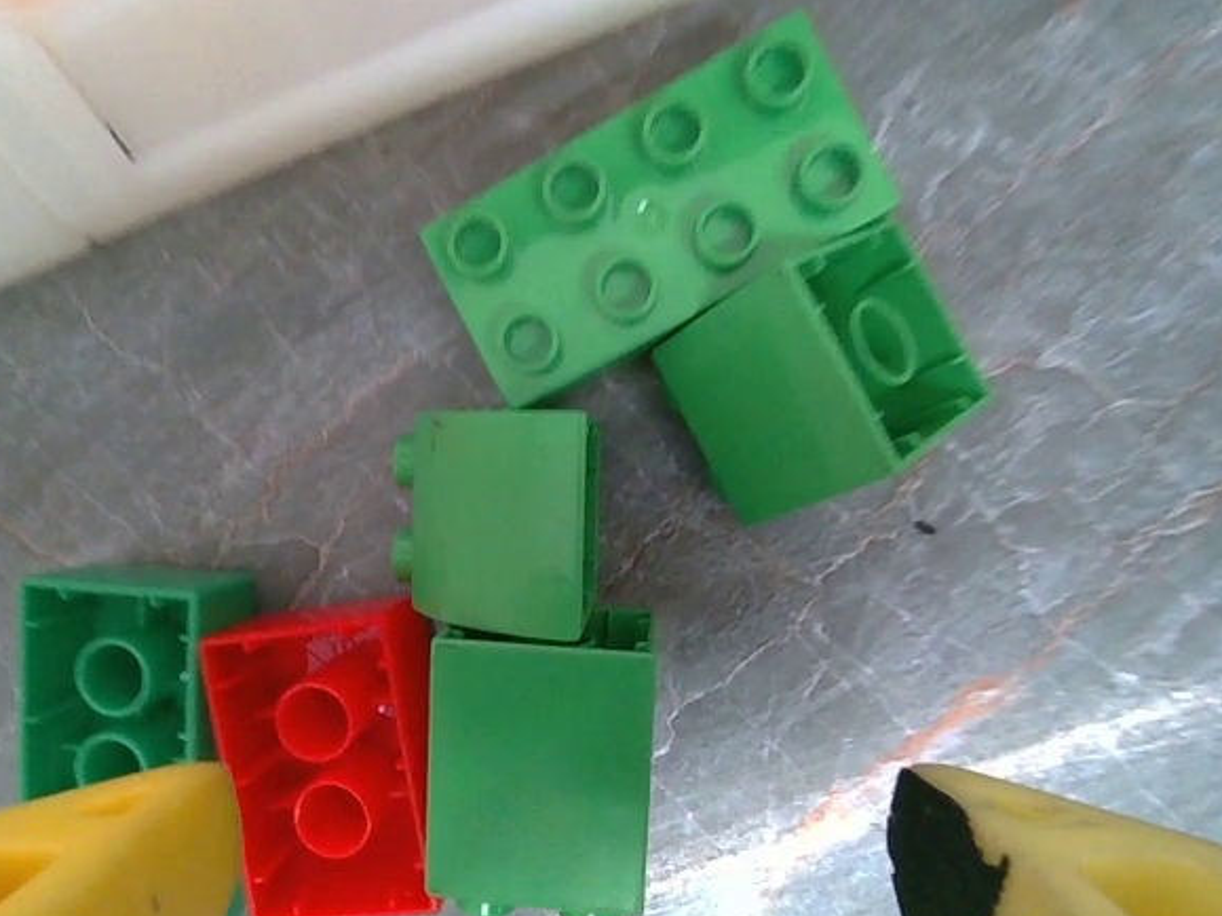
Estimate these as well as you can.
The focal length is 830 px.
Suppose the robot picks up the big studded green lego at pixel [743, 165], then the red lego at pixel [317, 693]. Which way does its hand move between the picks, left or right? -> Left.
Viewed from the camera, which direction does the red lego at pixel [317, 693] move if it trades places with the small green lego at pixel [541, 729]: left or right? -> Right.
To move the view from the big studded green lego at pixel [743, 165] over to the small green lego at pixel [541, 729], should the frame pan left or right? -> Left.
